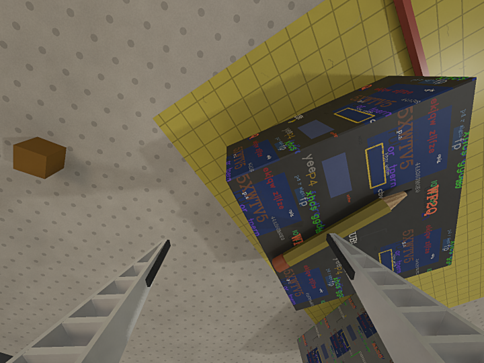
what sideways move puts the gripper in line with the surface at (277, 115) in millimeters? Count left as positive. -25
Distance the end effector must still advance to draw even with the pencil at (339, 228) in millimeters? 6
What translation, sideways and vertical only, points the jaws at the pencil at (411, 37) in millimeters? Positive means left and up. (-109, 119)
how far till the fingertips are even with the pencil at (411, 37)
I need it in millimeters. 56
The box at (344, 337), left of the hand or right of it? right
how far forward must the claw go to be level with the box at (355, 171)
I need it in millimeters. 9
Would the gripper have to move left or right to meet the box at (355, 171)? right
